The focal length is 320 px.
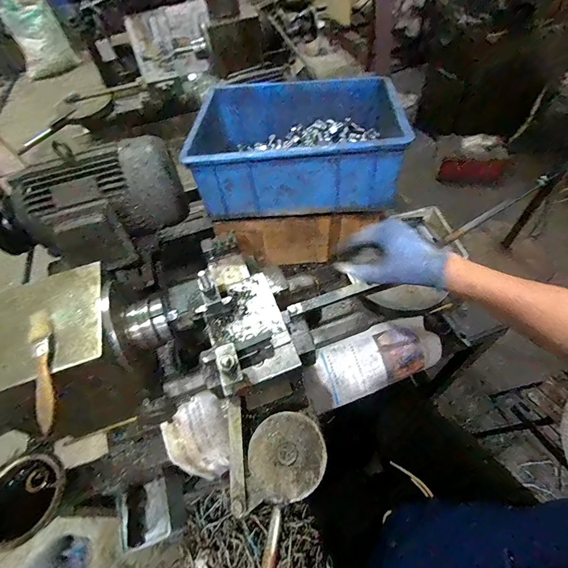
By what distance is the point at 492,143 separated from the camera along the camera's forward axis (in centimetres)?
189.0

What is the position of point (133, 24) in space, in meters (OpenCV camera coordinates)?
(-1.011, -1.742, 2.180)

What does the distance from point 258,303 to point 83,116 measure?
3.533 feet

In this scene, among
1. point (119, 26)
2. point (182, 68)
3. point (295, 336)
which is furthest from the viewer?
point (119, 26)

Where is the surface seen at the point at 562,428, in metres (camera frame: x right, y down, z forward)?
(0.529, 0.275, 0.615)

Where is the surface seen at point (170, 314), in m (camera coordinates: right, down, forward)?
(-0.167, 0.045, 0.477)

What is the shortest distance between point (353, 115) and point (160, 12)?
228.3 cm

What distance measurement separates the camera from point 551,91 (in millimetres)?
1729

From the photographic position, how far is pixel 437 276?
1.245ft

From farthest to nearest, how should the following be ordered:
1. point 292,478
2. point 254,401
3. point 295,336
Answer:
point 295,336
point 254,401
point 292,478

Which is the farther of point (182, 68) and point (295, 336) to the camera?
point (182, 68)

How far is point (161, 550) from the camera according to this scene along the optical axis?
3.450 ft

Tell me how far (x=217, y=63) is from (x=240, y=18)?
0.497 feet

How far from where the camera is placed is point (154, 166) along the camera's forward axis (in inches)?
25.52

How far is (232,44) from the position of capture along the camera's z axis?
1112 millimetres

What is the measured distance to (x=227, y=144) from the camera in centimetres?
81.9

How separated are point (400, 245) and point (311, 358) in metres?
0.256

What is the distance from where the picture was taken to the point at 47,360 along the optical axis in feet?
1.216

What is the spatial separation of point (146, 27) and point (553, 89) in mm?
2526

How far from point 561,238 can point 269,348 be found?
1.720 meters

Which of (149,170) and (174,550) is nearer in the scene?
(149,170)

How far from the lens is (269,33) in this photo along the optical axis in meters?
1.113

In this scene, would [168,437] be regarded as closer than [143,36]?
Yes
